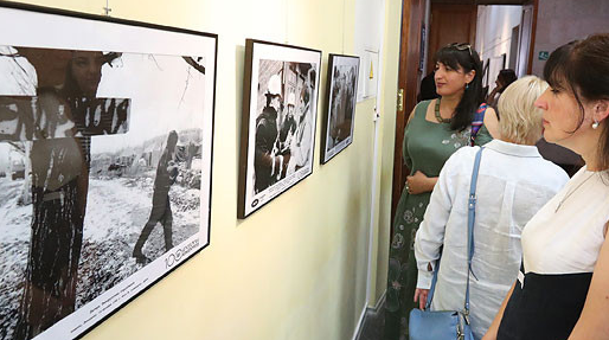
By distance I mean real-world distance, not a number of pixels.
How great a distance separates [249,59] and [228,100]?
0.11 m

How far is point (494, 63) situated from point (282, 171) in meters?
11.5

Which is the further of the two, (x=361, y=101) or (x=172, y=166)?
(x=361, y=101)

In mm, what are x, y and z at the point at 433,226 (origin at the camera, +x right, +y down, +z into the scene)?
(581, 257, 2377)

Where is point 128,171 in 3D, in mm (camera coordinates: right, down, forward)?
(-276, 3, 871)

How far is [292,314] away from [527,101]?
1264 millimetres

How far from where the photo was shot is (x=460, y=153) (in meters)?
2.28

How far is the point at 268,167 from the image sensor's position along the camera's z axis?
1600 mm

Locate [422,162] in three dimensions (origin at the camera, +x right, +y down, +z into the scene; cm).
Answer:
(68, -4, 304)

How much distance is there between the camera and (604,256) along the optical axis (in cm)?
115

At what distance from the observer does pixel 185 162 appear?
1059mm

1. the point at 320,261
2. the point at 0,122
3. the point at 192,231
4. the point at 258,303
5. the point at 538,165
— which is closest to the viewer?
the point at 0,122

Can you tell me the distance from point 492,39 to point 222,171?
12.0 m

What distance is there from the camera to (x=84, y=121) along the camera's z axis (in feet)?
2.47

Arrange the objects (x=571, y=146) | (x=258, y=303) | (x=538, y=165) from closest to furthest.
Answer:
(x=571, y=146) → (x=258, y=303) → (x=538, y=165)

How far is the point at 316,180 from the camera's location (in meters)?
2.34

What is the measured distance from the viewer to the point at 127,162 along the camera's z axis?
87 cm

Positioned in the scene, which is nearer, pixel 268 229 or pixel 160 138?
pixel 160 138

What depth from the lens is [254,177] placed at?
4.91 feet

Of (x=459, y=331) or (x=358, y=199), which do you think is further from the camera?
(x=358, y=199)

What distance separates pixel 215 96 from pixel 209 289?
477 millimetres

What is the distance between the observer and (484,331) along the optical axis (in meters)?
2.25

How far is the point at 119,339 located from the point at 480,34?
37.4 feet
